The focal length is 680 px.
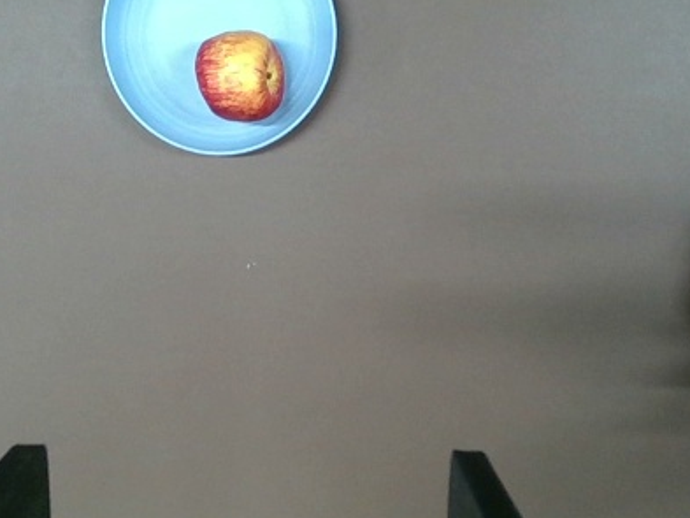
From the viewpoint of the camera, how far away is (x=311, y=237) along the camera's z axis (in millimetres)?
617

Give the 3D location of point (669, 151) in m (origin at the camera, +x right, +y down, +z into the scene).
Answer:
(0.278, -0.093, 0.601)

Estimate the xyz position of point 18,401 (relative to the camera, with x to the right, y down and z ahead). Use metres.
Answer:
(-0.322, 0.140, 0.652)

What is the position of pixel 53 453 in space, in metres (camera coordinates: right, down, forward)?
(-0.291, 0.194, 0.664)

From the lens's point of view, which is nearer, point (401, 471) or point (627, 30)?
point (627, 30)

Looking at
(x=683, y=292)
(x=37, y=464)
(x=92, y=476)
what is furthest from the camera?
(x=92, y=476)

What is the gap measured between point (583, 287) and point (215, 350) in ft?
1.12

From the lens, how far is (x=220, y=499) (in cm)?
67.2

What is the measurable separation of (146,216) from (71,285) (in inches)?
3.97

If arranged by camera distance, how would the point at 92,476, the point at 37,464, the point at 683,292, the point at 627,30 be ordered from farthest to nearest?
1. the point at 92,476
2. the point at 683,292
3. the point at 627,30
4. the point at 37,464

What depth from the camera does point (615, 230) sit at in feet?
2.02

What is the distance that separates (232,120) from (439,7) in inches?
7.90

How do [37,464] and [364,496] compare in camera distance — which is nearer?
[37,464]

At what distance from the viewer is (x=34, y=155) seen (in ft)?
1.97

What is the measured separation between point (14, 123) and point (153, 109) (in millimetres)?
135

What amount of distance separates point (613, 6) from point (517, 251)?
22.1cm

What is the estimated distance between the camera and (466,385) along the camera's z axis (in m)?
0.65

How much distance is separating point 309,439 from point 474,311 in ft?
0.65

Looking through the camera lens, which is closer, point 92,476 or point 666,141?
point 666,141

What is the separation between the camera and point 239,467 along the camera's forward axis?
66.5cm

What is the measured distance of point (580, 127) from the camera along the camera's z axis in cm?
59.7

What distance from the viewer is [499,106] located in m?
0.59

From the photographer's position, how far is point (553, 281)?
2.053 ft
